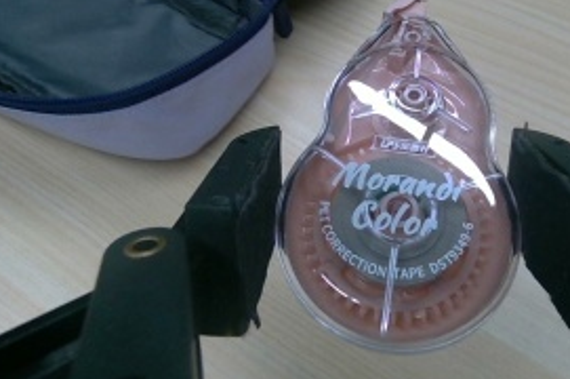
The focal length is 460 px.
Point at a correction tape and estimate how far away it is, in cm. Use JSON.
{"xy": [400, 238], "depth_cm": 7.8}
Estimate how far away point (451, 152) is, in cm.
8.5
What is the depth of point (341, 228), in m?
0.080
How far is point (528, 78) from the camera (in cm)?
24.9
